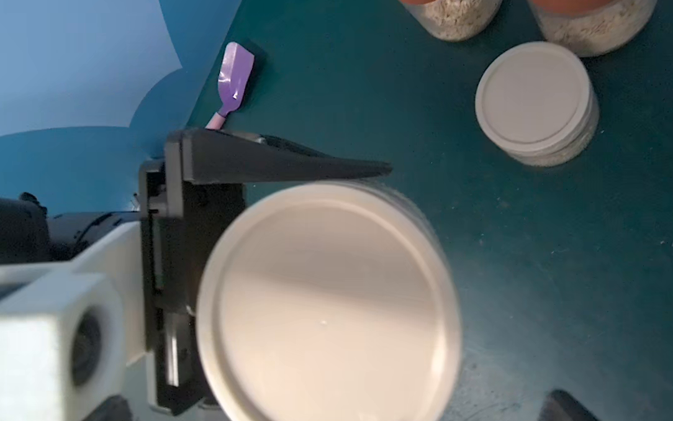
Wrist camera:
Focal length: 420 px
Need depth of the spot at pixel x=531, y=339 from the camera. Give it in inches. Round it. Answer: ~15 in
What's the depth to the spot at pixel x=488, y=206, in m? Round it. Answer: ~0.40 m
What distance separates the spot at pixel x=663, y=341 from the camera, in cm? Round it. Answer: ~32 cm
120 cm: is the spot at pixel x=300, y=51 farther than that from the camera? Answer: Nope
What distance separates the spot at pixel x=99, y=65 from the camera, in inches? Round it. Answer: ~24 in
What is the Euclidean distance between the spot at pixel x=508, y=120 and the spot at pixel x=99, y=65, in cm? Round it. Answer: ~58 cm
